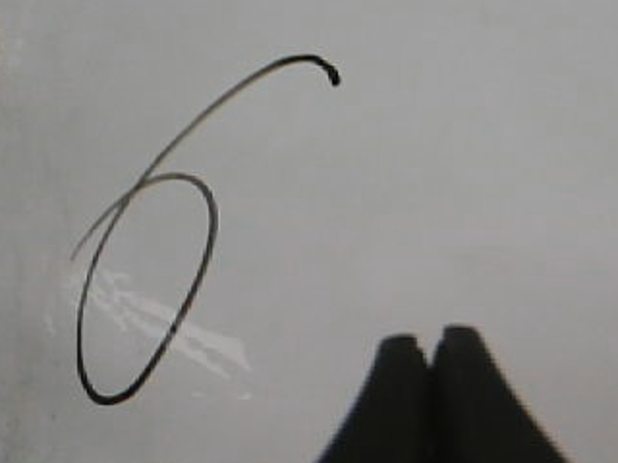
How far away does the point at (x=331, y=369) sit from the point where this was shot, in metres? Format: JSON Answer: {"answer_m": 0.285}
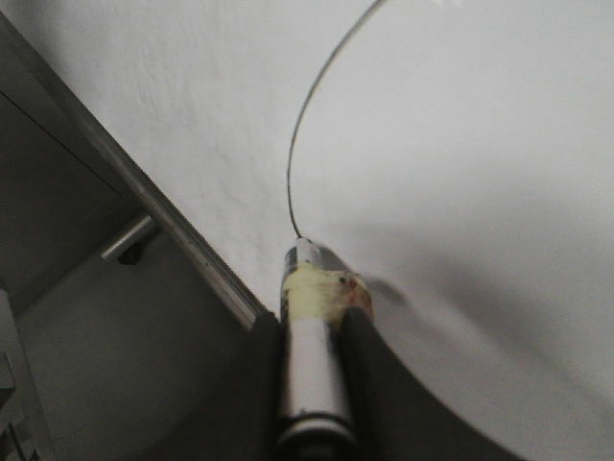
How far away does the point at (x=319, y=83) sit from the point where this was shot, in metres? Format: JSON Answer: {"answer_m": 0.183}
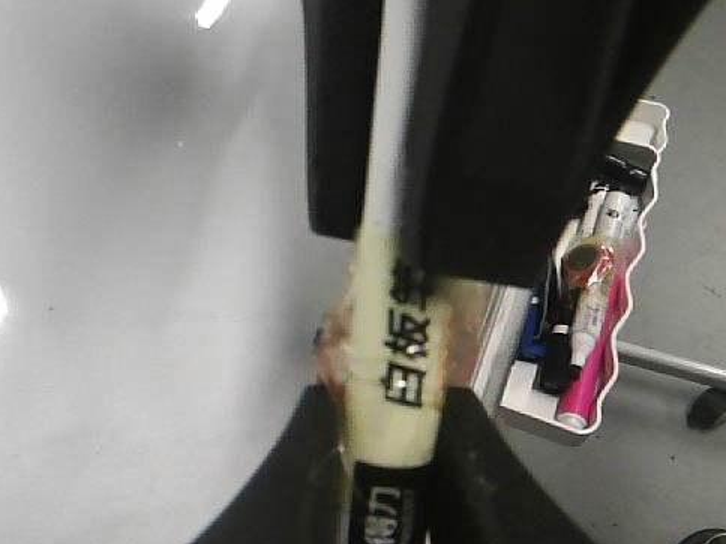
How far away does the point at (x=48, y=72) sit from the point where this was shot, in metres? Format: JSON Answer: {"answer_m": 0.175}
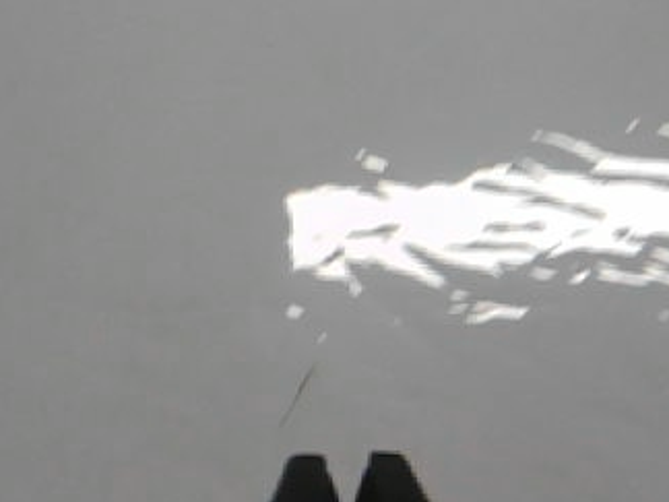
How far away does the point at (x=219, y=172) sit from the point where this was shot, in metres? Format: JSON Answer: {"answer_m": 0.258}
